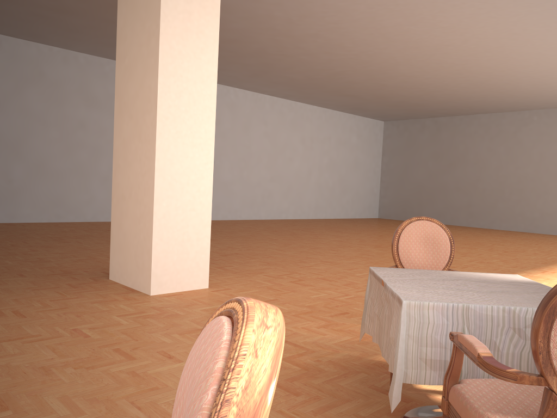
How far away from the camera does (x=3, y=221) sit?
34.5 ft

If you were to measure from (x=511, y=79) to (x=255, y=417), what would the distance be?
43.4ft

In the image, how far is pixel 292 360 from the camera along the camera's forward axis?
300cm

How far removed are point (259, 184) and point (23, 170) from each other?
6981 millimetres

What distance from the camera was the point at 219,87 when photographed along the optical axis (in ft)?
46.4

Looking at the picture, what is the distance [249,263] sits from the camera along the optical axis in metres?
6.67

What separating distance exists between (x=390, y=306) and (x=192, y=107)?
331 centimetres

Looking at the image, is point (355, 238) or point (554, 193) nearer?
point (355, 238)

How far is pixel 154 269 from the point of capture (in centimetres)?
452

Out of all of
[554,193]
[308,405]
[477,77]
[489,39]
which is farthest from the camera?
[554,193]

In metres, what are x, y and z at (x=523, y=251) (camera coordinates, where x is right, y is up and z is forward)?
(5.06, -0.76, 9.95)

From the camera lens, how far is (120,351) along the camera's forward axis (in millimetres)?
3001

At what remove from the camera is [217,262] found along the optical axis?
21.9 ft

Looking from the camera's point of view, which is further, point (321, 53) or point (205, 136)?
point (321, 53)

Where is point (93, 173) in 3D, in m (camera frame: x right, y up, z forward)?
(-4.52, 1.01, 11.78)

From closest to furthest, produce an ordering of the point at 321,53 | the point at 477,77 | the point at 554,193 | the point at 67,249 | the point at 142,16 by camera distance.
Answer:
the point at 142,16, the point at 67,249, the point at 321,53, the point at 477,77, the point at 554,193

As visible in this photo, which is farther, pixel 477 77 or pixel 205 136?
pixel 477 77

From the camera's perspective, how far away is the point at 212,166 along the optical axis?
4892 millimetres

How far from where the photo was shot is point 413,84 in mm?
12938

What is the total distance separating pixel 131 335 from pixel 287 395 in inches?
53.3

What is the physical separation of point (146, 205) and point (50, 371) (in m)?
2.15

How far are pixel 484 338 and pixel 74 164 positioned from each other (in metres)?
11.3

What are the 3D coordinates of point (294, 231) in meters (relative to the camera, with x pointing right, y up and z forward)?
(0.40, -0.41, 11.96)
